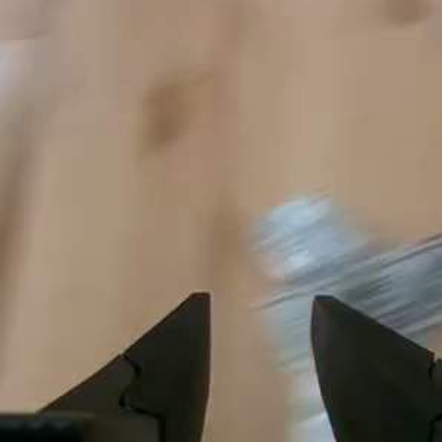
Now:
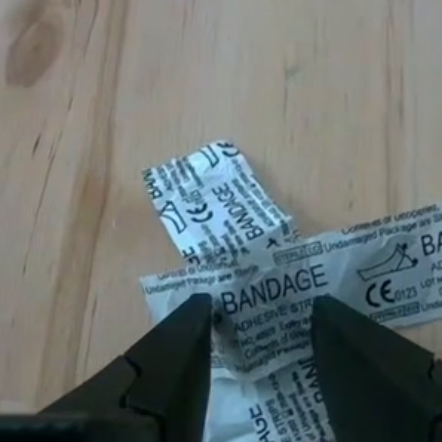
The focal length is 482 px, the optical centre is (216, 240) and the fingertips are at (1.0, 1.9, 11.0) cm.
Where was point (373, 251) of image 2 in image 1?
[429, 261]
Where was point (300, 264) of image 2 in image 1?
[373, 276]
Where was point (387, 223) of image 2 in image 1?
out of view
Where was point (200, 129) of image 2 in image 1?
[299, 177]
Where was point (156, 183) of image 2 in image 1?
[266, 225]
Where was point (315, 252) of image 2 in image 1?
[383, 266]
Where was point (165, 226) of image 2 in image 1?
[273, 257]
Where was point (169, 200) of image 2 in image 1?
[276, 238]
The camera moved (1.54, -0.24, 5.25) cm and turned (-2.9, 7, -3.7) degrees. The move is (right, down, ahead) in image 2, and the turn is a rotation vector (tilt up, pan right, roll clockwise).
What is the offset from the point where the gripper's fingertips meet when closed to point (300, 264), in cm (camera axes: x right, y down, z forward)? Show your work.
Match in image 1: (373, 276)
Lens distortion: small
Without the rotation = (373, 276) rotated by (2.9, -7, 3.7) degrees = (308, 259)
Disparity in x = 308 - 300 = 8 px, too small to triangulate
Estimated depth: about 11.0 cm
Right of the camera = (x - centre x) * depth / focal length = (300 - 216) * 11.0 / 482 = 1.9 cm
Down from the camera = (y - centre y) * depth / focal length = (264 - 240) * 11.0 / 482 = 0.5 cm
Offset = (right, down, depth) - fingertips = (1.9, 0.5, 11.0) - (1.0, 1.9, 11.0) = (0.9, -1.4, 0.0) cm
Would the fingertips close on that exact spot? maybe
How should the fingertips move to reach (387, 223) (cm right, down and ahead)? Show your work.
Match in image 1: out of view, so can't triangulate
Estimated depth: about 11.1 cm
Right of the camera = (x - centre x) * depth / focal length = (387 - 216) * 11.1 / 482 = 3.9 cm
Down from the camera = (y - centre y) * depth / focal length = (223 - 240) * 11.1 / 482 = -0.4 cm
Offset = (right, down, depth) - fingertips = (3.9, -0.4, 11.1) - (1.0, 1.9, 11.0) = (2.9, -2.3, 0.1) cm
Would the fingertips close on that exact spot? no
